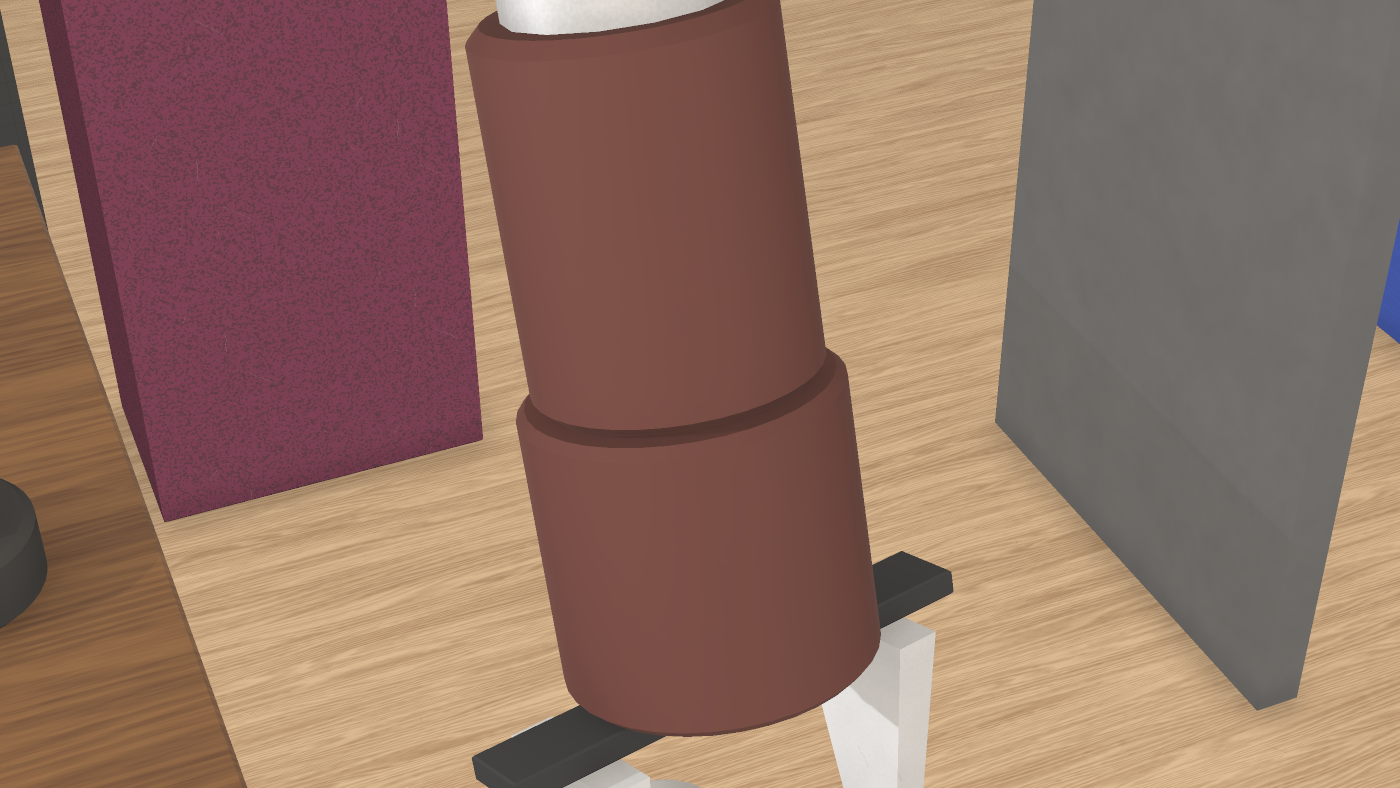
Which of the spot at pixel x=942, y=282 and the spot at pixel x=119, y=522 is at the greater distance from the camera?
spot at pixel x=942, y=282

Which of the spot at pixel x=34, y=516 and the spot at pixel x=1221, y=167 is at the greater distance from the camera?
spot at pixel x=1221, y=167

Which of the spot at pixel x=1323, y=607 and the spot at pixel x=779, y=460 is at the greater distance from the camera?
spot at pixel x=1323, y=607

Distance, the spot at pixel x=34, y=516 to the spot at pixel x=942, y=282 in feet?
6

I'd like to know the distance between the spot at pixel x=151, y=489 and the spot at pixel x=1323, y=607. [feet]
4

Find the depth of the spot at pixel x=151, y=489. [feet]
7

